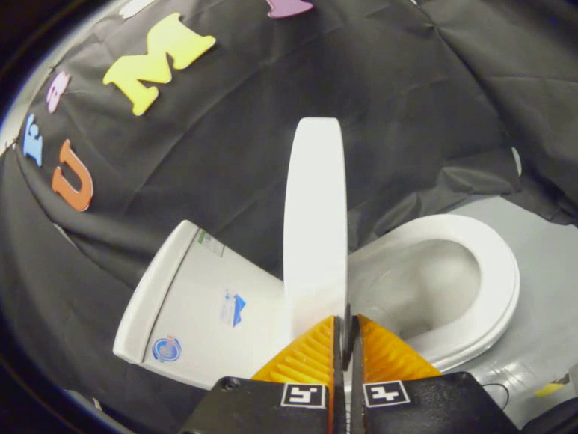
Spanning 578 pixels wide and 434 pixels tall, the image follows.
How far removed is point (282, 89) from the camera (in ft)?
2.342

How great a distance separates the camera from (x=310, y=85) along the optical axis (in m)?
0.713

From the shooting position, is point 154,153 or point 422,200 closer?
point 154,153

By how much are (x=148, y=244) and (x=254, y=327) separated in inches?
31.86

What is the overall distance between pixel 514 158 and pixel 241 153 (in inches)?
45.33

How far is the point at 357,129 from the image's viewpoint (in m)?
0.824

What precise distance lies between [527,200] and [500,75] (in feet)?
2.156

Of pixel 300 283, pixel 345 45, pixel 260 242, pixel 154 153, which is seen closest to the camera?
pixel 300 283

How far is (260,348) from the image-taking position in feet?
1.296

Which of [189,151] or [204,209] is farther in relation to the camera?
[204,209]

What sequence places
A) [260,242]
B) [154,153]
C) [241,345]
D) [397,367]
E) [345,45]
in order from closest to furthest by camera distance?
[397,367]
[241,345]
[345,45]
[154,153]
[260,242]

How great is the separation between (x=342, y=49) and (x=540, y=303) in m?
1.146

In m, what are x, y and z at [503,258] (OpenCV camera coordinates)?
(0.327, 0.075, 0.258)

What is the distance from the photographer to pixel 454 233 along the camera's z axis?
339mm

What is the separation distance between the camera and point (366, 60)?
634 millimetres

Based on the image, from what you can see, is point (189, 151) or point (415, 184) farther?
point (415, 184)

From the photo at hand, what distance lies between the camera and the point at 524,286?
43.3cm

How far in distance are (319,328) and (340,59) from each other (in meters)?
0.886

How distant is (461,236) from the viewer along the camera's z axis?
329 mm

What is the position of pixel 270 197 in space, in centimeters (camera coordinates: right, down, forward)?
(-7.8, -8.8, 98.1)

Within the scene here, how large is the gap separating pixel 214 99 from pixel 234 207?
492 millimetres

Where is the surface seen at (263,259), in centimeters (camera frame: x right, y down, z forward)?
(-12.9, 23.3, 116.0)

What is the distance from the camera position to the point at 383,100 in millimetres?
743
